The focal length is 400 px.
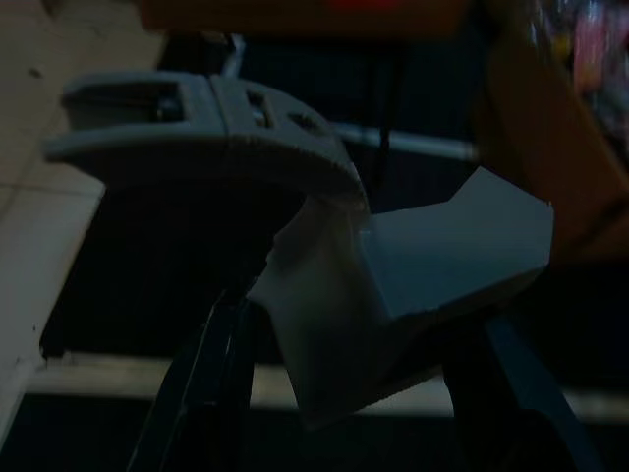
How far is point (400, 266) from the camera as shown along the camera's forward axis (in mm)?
67

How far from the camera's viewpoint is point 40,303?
2.281 feet

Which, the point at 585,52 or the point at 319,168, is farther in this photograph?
the point at 585,52

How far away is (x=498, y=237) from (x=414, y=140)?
3.072 ft

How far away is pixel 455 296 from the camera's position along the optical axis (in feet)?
0.216

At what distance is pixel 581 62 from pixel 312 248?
780 millimetres

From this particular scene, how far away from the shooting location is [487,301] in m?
0.072

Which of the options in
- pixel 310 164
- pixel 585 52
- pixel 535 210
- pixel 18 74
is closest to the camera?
pixel 310 164

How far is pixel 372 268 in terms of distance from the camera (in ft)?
0.214

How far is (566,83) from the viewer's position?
67.4cm

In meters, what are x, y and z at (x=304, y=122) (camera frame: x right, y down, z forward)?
(-0.002, -0.017, 0.064)

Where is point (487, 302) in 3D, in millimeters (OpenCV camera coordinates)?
(32, 13, 73)

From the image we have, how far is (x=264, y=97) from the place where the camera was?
64 millimetres

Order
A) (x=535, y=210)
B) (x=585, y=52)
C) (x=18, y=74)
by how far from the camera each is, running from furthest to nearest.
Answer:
(x=18, y=74) → (x=585, y=52) → (x=535, y=210)

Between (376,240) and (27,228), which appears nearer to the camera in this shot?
(376,240)

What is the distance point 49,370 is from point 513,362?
0.751 m

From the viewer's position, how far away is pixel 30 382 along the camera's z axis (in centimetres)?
62.1

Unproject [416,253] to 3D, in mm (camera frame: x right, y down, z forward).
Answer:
(18, 4, 70)

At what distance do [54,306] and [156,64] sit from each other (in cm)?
62.3

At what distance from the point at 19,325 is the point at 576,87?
3.328 feet

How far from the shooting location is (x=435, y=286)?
0.066m

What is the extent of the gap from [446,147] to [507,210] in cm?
94.3

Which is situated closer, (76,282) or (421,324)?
(421,324)
